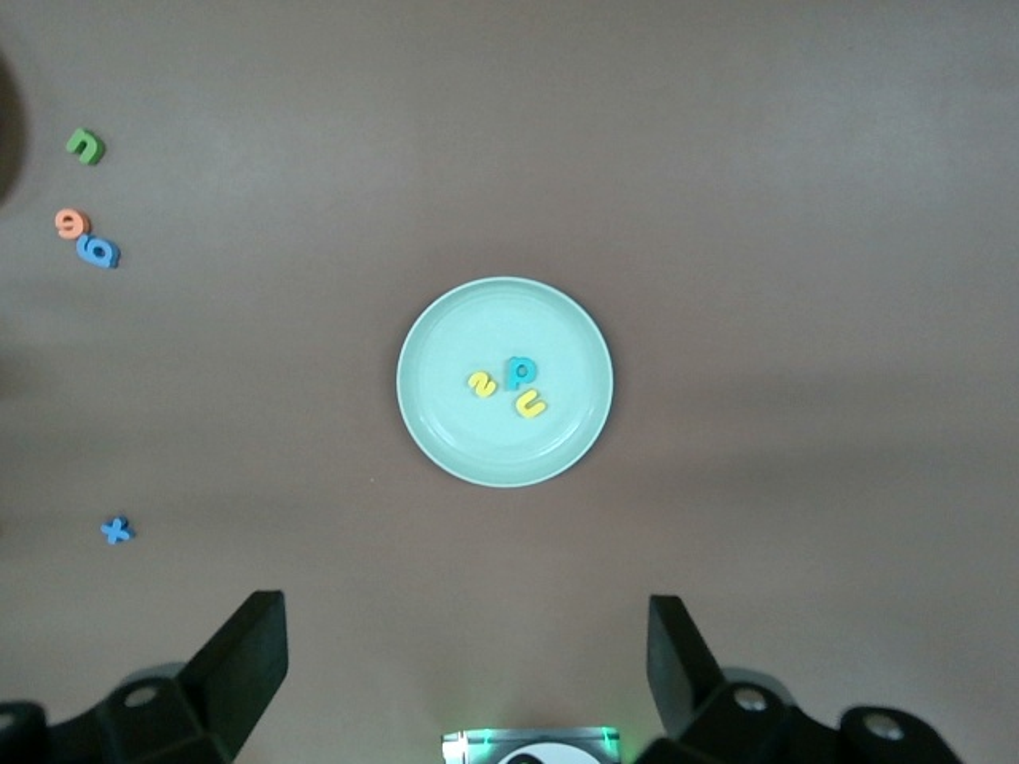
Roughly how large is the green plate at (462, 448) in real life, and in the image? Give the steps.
Actual size ≈ 20.0 cm
Edge pixels: (397, 382), (613, 382)
Apparent size = 613 - 397 = 216 px
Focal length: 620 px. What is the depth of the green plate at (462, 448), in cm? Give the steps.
Depth = focal length * actual size / apparent size = 620 * 20.0 / 216 = 57.4 cm
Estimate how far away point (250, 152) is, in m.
0.547
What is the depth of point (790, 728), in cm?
10.0
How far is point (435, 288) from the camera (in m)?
0.573
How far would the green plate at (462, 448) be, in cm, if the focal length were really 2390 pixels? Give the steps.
Depth = focal length * actual size / apparent size = 2390 * 20.0 / 216 = 221.3 cm
